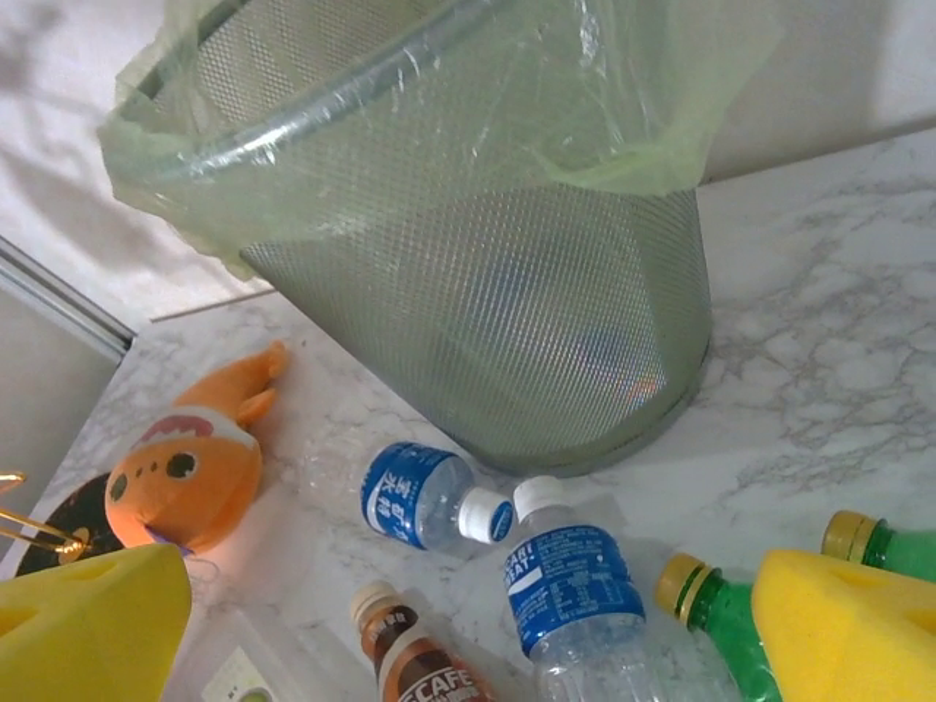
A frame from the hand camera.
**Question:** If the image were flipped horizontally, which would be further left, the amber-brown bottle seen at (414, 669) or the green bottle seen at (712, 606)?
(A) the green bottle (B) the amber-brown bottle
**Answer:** A

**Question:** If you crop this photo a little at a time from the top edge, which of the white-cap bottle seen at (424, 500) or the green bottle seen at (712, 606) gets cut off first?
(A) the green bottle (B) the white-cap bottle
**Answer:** B

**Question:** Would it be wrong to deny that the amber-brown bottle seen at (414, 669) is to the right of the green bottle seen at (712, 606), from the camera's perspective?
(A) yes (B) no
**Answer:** B

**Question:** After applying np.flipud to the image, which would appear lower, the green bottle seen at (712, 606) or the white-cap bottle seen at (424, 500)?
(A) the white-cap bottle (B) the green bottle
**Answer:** A

